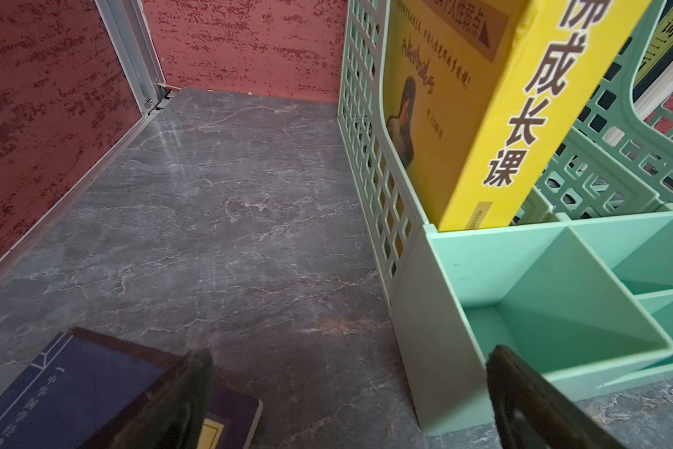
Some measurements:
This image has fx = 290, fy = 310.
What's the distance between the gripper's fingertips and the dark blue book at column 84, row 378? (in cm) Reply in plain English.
Straight-line range from the fingertips to the dark blue book at column 84, row 378: 16.2 centimetres.
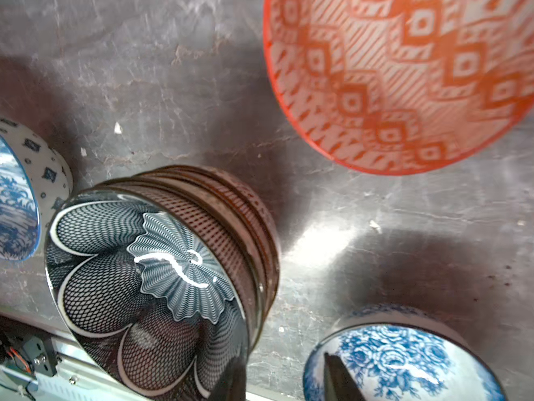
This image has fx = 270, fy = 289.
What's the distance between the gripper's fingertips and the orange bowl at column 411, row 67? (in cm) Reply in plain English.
Straight-line range from the fingertips to the orange bowl at column 411, row 67: 15.7 centimetres.
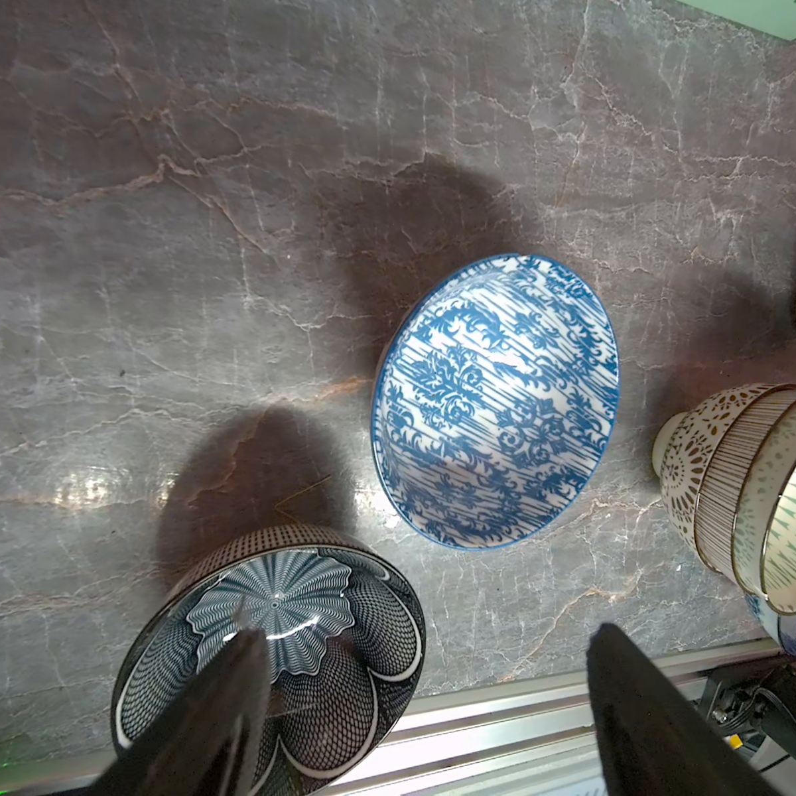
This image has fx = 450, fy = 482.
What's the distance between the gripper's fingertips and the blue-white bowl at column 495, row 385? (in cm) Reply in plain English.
Straight-line range from the fingertips to the blue-white bowl at column 495, row 385: 15.2 centimetres.
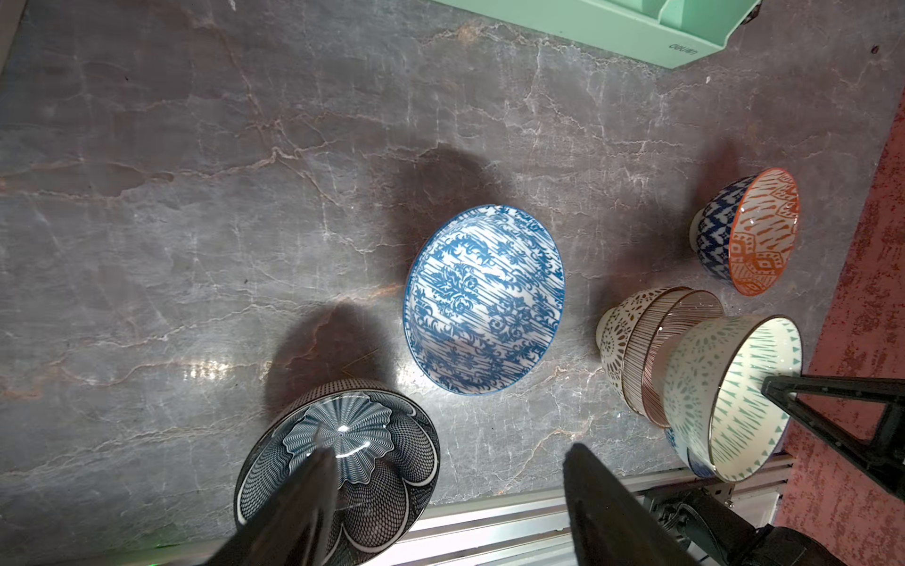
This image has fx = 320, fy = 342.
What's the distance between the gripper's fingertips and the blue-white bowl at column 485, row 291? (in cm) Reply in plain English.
Straight-line range from the fingertips to the blue-white bowl at column 485, row 291: 16.6 centimetres.
